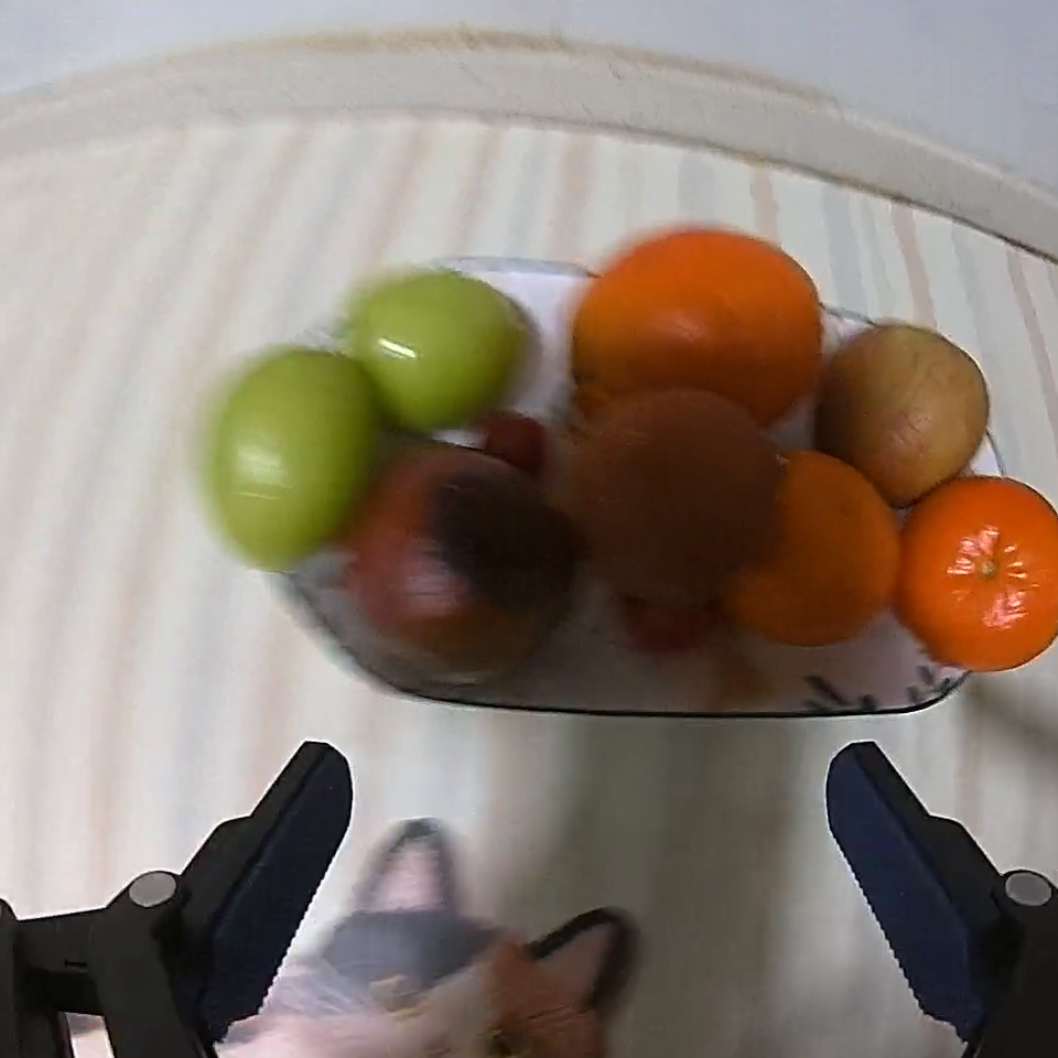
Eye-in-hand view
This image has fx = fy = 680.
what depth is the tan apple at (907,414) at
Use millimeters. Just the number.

199

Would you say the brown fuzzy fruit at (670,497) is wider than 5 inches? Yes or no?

No.

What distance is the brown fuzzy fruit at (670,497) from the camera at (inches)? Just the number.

6.1

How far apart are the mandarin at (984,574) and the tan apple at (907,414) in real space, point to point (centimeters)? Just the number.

5.7

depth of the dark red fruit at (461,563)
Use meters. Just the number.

0.160

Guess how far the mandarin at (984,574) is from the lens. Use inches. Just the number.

7.0

